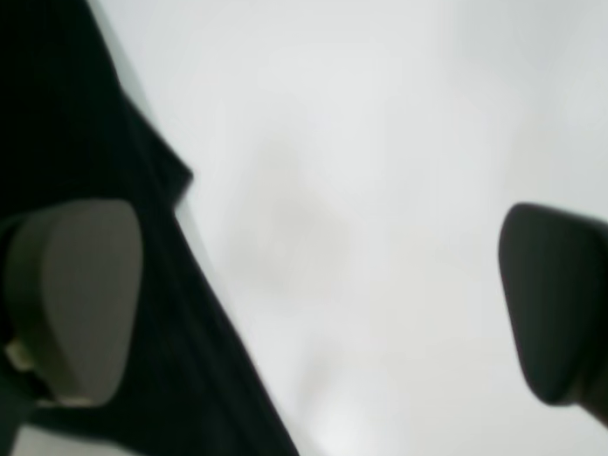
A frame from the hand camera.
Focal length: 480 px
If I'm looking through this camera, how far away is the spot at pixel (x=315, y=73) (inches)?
Roughly 10.0 inches
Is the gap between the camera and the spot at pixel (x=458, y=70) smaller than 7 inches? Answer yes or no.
No
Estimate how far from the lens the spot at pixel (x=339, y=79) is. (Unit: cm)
Roughly 25.2 centimeters
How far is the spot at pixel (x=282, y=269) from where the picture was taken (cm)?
Roughly 25.5 centimeters
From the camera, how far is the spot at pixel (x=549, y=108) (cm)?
Roughly 23.7 centimeters
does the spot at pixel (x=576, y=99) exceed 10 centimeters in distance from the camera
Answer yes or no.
Yes
